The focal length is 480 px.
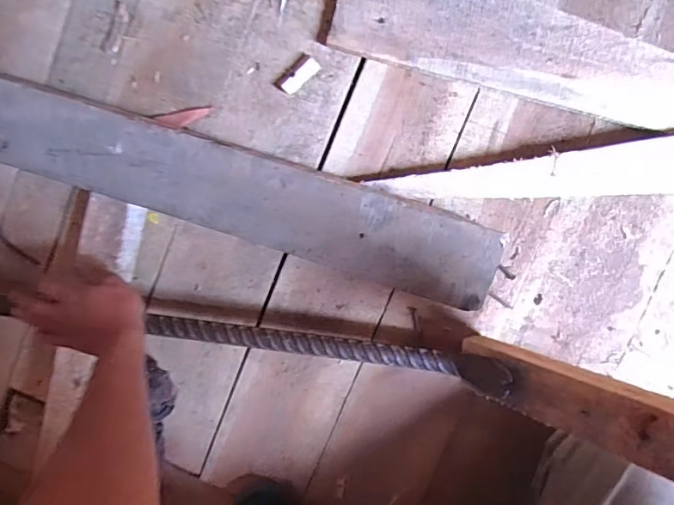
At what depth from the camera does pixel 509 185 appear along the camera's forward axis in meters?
0.529

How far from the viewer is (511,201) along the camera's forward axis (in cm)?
54.1

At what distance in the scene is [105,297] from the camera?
0.479m

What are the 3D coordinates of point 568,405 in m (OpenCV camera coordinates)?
(0.209, 0.139, 0.432)

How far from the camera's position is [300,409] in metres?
0.583

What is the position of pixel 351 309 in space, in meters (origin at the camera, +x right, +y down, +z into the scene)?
(0.017, 0.068, 0.572)

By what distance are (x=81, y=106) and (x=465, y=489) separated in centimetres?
62.4

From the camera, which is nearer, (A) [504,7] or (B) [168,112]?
(A) [504,7]

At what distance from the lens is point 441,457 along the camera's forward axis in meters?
0.578

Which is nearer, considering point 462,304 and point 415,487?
point 462,304

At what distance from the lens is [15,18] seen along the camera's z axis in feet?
1.935

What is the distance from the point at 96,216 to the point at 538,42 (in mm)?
528

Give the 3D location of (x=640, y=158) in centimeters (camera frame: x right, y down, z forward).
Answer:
(32.1, -9.9, 50.5)

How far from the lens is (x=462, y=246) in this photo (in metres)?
0.495

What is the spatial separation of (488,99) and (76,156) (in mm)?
467

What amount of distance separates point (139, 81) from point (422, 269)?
39.9cm

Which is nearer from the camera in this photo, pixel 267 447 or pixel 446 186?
pixel 446 186

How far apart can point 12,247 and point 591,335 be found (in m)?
0.715

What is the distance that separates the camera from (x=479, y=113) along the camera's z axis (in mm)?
543

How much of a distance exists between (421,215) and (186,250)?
0.286m

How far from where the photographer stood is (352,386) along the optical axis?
0.576m
